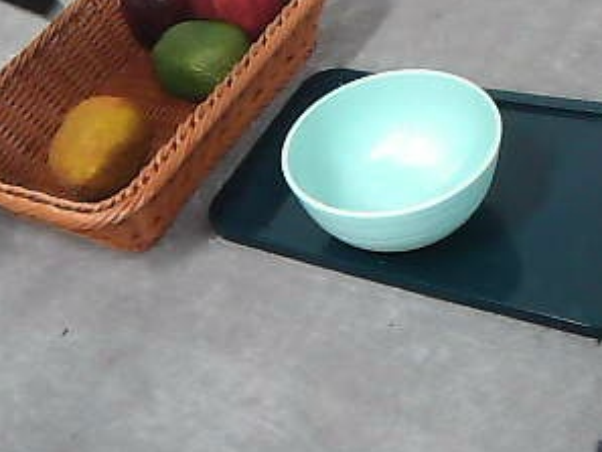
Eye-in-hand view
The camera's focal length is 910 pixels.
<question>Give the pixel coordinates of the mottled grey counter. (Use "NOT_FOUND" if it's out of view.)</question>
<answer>(264, 436)</answer>
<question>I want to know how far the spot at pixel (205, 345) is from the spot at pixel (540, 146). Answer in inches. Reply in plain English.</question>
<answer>roughly 9.0 inches</answer>
